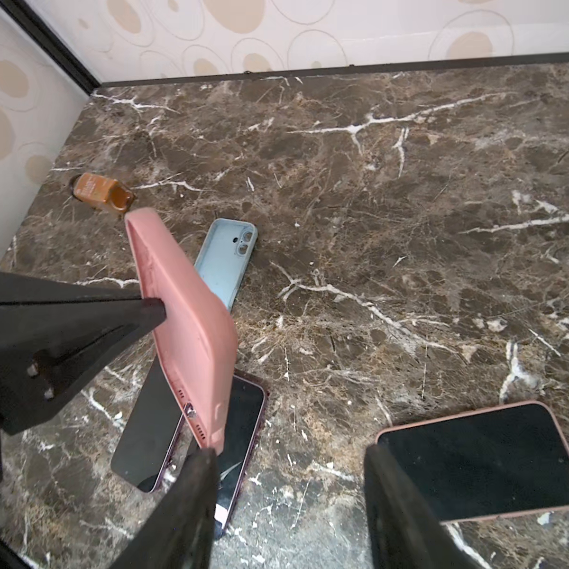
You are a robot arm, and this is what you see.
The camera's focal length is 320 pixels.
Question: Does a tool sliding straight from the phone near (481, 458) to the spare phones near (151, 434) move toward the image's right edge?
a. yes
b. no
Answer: b. no

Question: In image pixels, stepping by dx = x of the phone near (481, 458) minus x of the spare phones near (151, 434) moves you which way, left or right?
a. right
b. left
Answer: a. right

